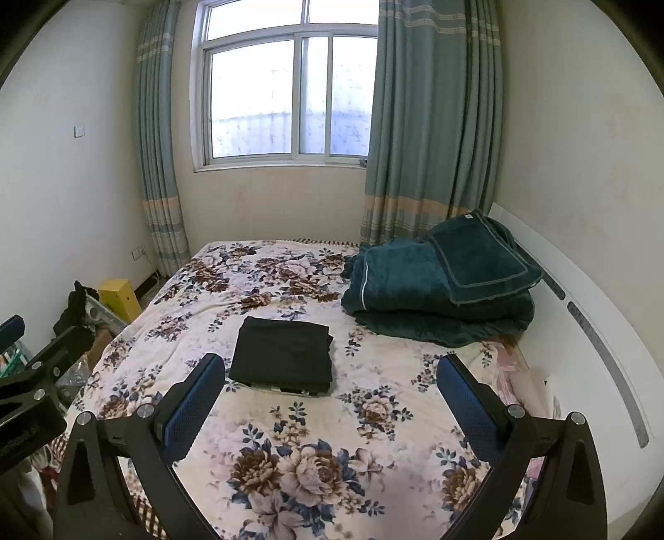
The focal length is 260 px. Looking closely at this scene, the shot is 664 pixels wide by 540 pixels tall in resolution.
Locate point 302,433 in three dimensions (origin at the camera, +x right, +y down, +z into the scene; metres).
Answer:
(-0.089, 0.539, 0.756)

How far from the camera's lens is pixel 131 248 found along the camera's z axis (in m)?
1.741

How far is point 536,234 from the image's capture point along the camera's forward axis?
3.130 feet

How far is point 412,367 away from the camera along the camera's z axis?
0.994 meters

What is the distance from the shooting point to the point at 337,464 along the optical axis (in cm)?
66.6

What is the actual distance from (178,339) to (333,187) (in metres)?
1.329

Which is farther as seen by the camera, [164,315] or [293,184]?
[293,184]

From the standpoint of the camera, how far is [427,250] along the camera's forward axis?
125.8 centimetres

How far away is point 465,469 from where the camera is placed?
59.9cm

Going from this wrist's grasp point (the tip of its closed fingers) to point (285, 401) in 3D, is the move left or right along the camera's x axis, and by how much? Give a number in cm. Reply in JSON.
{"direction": "left", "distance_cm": 16.0}

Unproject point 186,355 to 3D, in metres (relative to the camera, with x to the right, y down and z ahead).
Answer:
(-0.641, 0.361, 0.993)

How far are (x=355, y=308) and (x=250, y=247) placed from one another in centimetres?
101.4

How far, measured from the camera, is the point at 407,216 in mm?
1655

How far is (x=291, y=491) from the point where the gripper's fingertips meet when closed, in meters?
0.775

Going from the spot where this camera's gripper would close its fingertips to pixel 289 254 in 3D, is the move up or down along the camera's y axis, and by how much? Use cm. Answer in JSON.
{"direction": "up", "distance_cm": 18.2}

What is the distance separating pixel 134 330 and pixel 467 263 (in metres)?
1.726

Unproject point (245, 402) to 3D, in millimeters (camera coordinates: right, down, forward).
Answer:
(-311, 472, 841)

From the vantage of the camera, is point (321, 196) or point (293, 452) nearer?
point (293, 452)

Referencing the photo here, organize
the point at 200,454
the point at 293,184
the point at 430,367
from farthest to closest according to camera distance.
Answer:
the point at 293,184 → the point at 430,367 → the point at 200,454

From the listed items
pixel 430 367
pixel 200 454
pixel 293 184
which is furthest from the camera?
pixel 293 184

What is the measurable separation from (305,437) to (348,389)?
0.832ft

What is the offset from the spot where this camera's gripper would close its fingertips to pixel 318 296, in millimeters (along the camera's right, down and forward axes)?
(-53, 74, 1246)

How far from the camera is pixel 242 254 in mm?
1741

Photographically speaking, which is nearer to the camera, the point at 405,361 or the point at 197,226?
the point at 405,361

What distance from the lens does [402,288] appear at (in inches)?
42.47

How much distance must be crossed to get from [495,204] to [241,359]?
67.07 inches

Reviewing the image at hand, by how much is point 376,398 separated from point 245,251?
4.437ft
